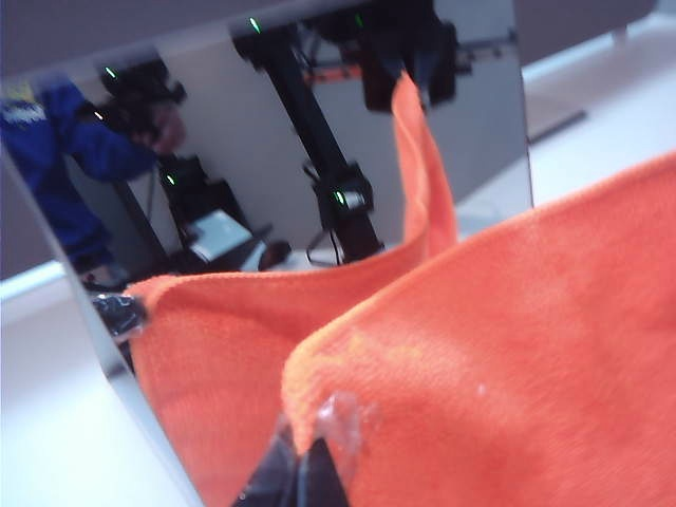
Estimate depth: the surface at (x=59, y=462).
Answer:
~28.5cm
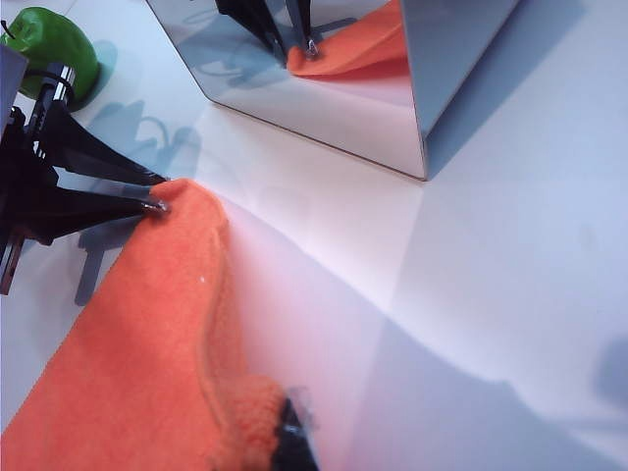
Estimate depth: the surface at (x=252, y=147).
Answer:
~31.6cm
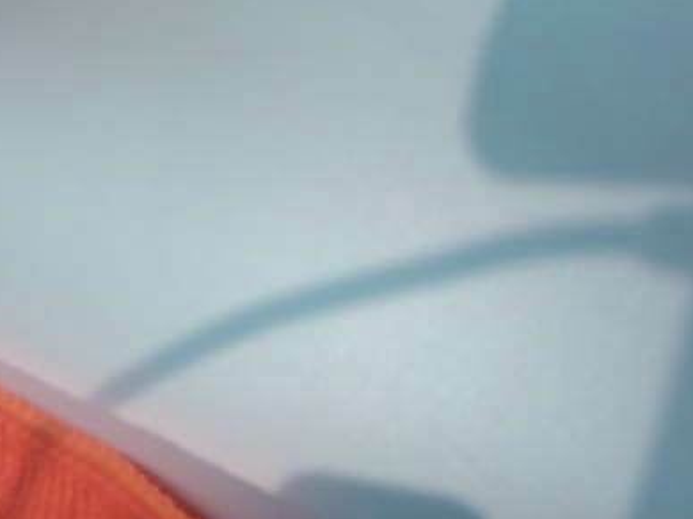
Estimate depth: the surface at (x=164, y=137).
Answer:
~11.2cm
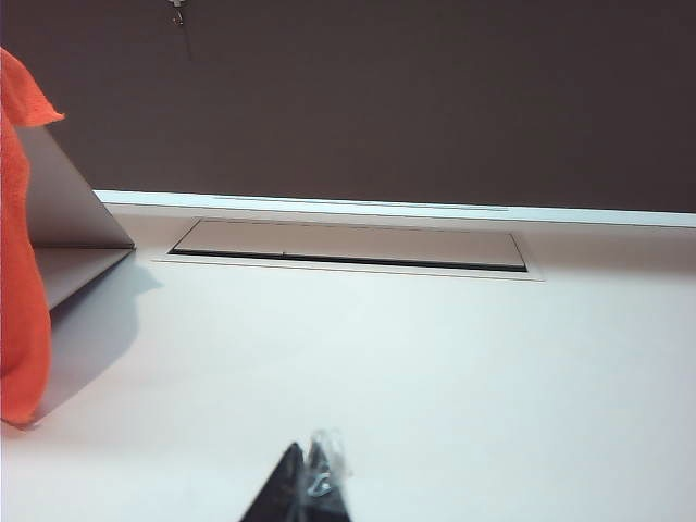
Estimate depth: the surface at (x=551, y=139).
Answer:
~56.3cm
